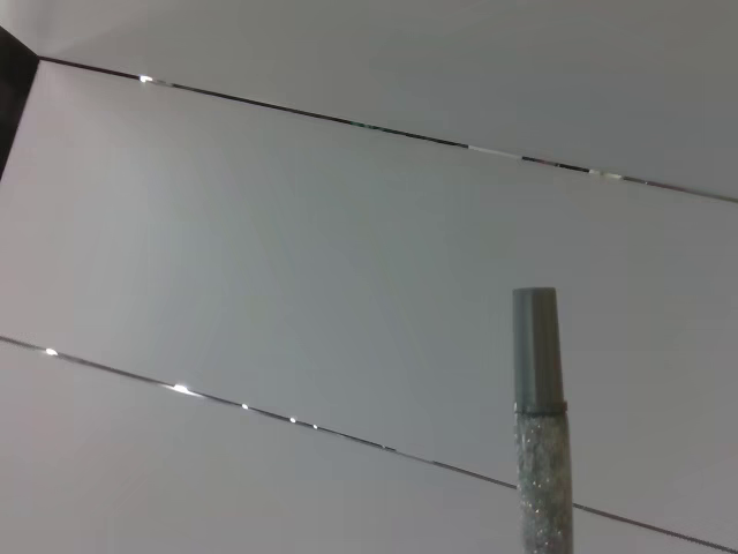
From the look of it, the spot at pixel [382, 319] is 89.2 centimeters from the camera.
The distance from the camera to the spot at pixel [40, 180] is 97.4 centimeters.
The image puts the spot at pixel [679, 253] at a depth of 85.2 centimeters.
